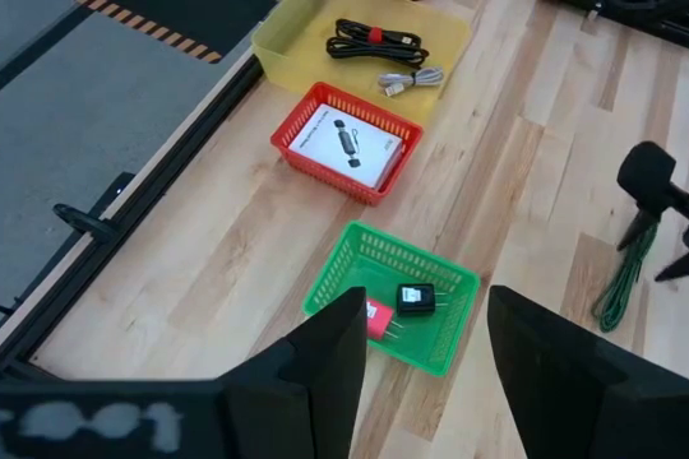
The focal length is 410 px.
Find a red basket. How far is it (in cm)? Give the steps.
Position in the image: (324, 94)
Opposite edges: (291, 113), (401, 170)
Size in pixels = √((401 − 291)² + (170 − 113)²) = 124 px
Real size ≈ 15.1 cm
Depth = focal length × real size / size in pixels = 410 × 15.1 / 124 = 49.9 cm
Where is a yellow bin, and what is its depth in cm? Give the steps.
Position in the image: (296, 29)
Opposite edges: (263, 23), (451, 71)
Size in pixels = √((451 − 263)² + (71 − 23)²) = 194 px
Real size ≈ 27.7 cm
Depth = focal length × real size / size in pixels = 410 × 27.7 / 194 = 58.5 cm
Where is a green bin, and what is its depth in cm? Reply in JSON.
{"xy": [373, 262], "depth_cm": 48.4}
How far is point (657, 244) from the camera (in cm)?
53.8
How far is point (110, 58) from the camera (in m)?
1.59
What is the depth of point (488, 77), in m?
0.64
